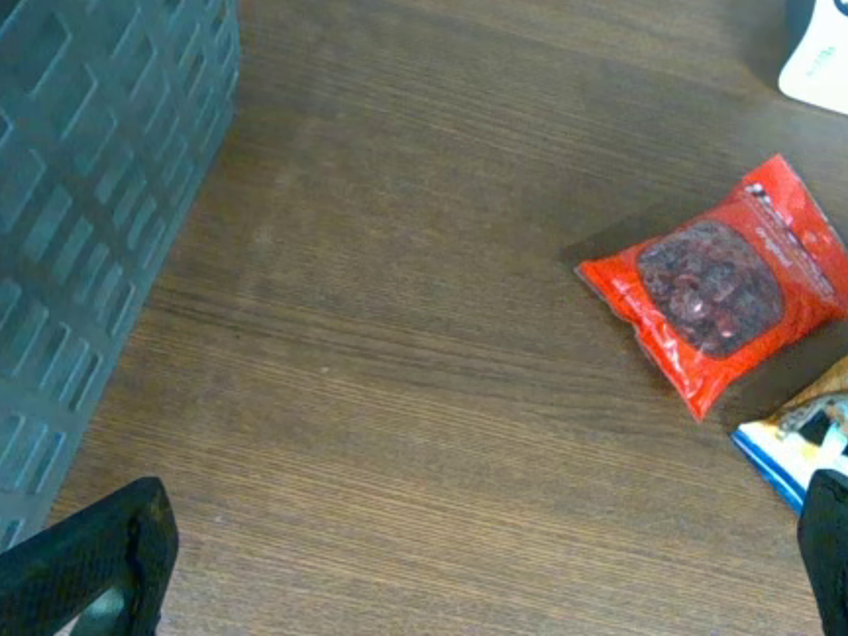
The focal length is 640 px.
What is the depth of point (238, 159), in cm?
40.4
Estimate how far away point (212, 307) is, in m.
0.365
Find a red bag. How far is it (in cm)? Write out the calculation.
Pixel: (723, 289)
Endpoints: (687, 223), (774, 351)
Size in pixels = √((774 - 687)² + (351 - 223)²) = 155 px
True size ≈ 9.3 cm
Distance from the camera = focal length · true size / size in pixels = 640 · 9.3 / 155 = 38.4 cm
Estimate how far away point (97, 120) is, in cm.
23.6
